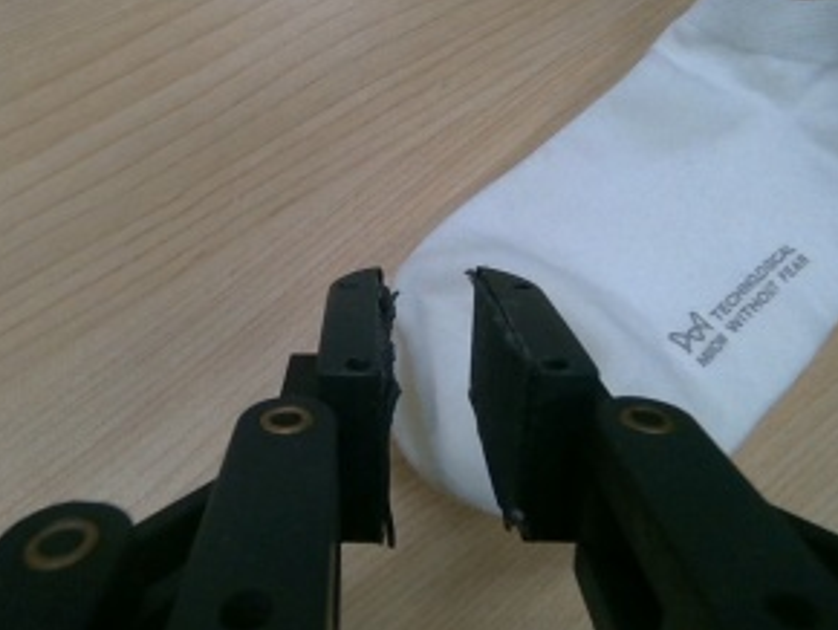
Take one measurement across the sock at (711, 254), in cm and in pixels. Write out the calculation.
Real size ≈ 8.6 cm
Endpoints: (587, 114), (808, 362)
Size in the image = √((808 - 587)² + (362 - 114)²) = 332 px
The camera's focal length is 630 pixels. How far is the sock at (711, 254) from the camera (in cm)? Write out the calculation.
Depth = focal length · real size / size in the image = 630 · 8.6 / 332 = 16.3 cm
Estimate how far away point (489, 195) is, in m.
0.167
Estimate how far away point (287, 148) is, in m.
0.174
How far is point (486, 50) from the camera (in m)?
0.191
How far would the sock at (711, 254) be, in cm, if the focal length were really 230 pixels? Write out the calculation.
Depth = focal length · real size / size in the image = 230 · 8.6 / 332 = 6.0 cm
